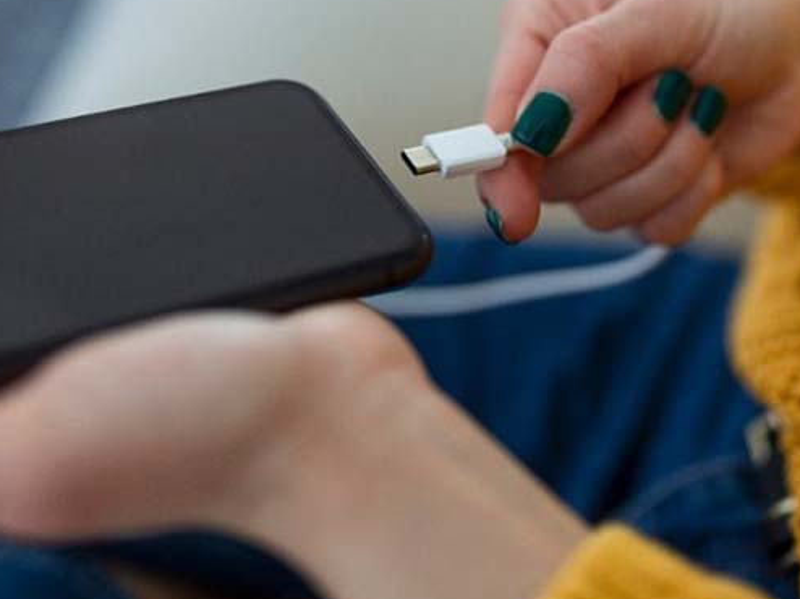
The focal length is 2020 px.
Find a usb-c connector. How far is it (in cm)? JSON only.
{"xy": [459, 152], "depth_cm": 53.4}
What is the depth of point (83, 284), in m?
0.450
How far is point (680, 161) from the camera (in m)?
0.593
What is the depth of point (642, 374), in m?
0.712
